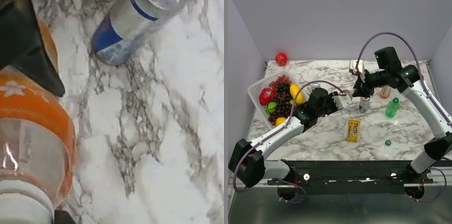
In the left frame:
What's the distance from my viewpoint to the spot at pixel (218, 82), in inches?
21.8 inches

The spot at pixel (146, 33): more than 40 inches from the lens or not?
no

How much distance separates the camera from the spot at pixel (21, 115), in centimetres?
17.2 centimetres

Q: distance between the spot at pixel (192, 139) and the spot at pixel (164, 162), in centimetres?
4.7 centimetres

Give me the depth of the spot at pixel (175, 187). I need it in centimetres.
50.2 centimetres

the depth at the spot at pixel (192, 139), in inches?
20.6 inches

